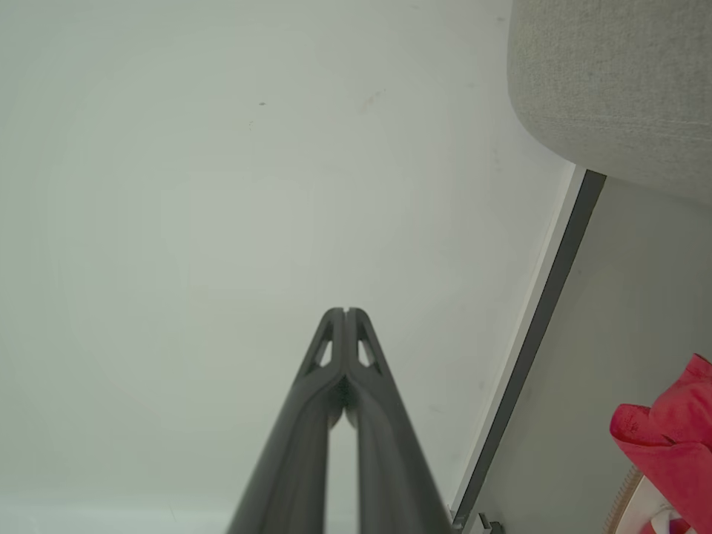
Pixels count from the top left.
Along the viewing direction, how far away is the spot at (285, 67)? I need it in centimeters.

Approximately 54.5 cm.

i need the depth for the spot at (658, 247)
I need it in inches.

It's roughly 21.2 in from the lens.

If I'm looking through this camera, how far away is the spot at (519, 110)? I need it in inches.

Its depth is about 14.2 in.

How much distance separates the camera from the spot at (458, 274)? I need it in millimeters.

702 mm or so.

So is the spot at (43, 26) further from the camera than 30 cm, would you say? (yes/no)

yes

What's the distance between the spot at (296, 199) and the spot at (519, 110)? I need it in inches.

About 14.6 in.

